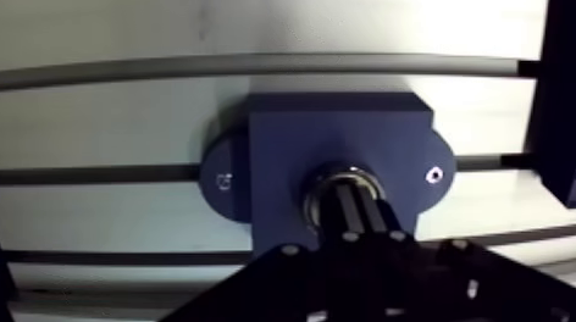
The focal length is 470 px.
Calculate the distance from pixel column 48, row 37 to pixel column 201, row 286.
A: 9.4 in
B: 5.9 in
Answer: B
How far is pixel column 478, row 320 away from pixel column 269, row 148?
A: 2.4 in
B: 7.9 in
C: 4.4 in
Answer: C
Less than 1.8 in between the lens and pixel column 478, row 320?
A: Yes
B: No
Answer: B
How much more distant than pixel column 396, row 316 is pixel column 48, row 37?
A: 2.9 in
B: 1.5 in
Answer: A
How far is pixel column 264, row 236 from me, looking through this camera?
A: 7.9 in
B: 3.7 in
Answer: A
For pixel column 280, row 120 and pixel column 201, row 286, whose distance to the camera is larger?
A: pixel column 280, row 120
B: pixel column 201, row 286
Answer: B
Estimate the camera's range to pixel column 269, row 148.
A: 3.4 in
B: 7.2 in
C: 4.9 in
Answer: B
